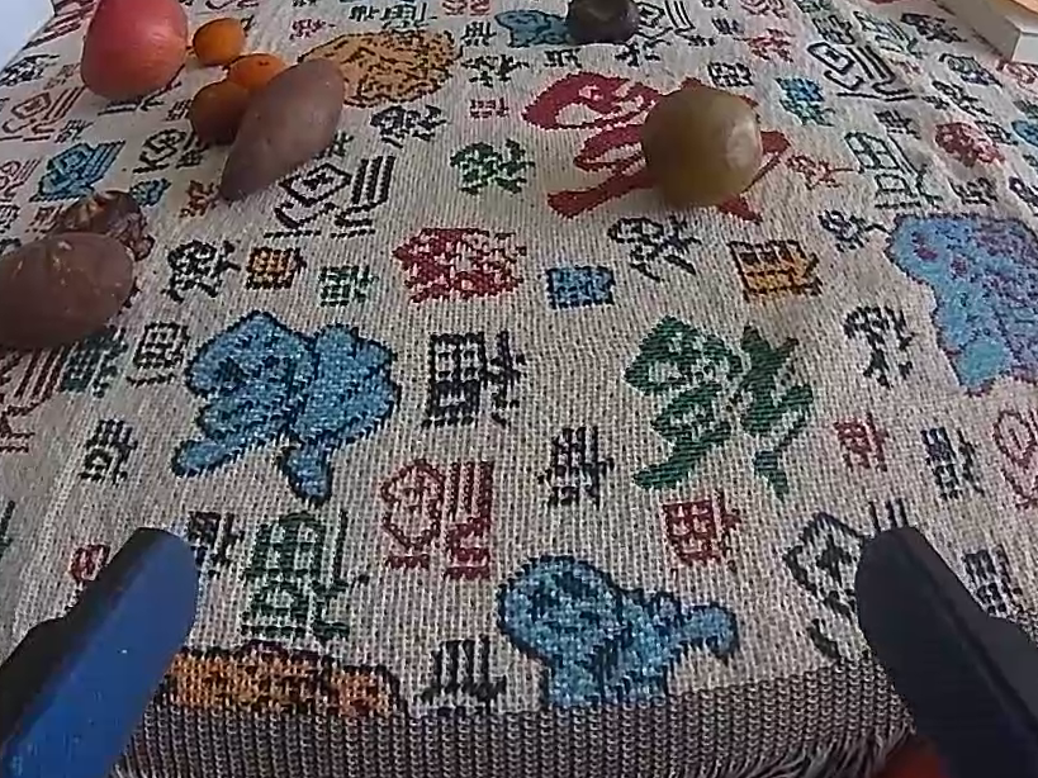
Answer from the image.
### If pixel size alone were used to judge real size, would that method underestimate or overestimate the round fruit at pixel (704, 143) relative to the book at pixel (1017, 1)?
overestimate

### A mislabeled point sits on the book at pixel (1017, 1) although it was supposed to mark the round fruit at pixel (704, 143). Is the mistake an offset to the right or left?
right

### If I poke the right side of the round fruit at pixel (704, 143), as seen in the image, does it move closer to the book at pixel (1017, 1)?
no

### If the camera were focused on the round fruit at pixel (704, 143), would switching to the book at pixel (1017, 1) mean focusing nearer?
no

